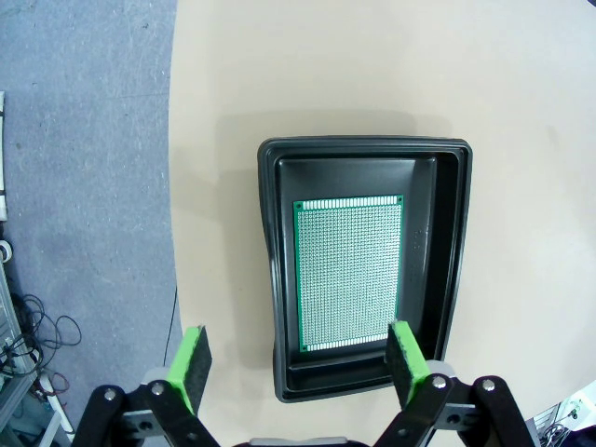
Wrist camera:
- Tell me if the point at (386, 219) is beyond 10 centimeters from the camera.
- yes
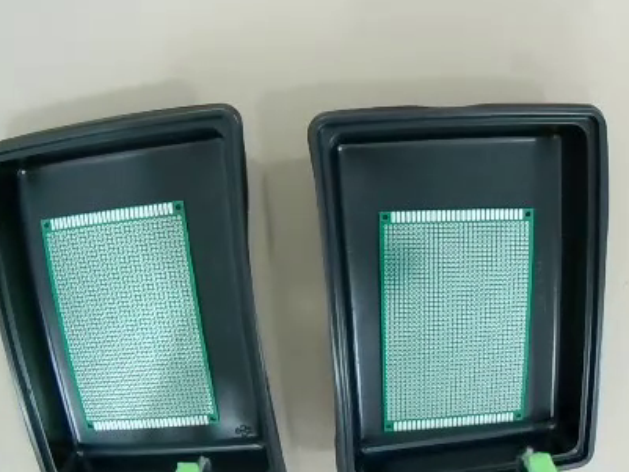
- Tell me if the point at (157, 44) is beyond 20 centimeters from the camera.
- yes
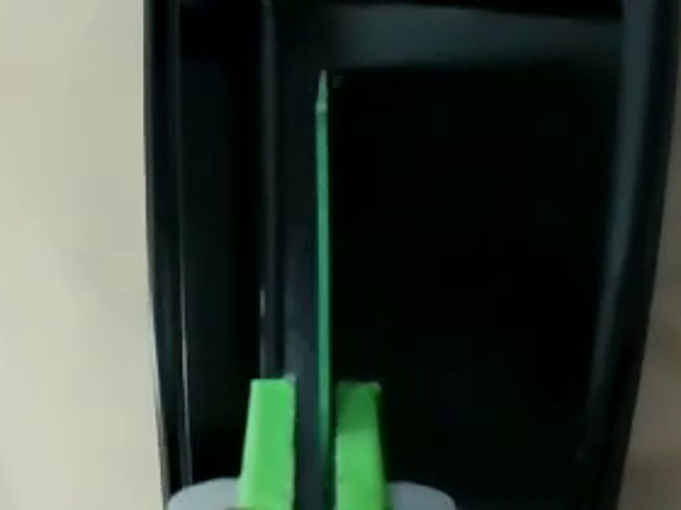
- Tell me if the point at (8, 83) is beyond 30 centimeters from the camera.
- yes
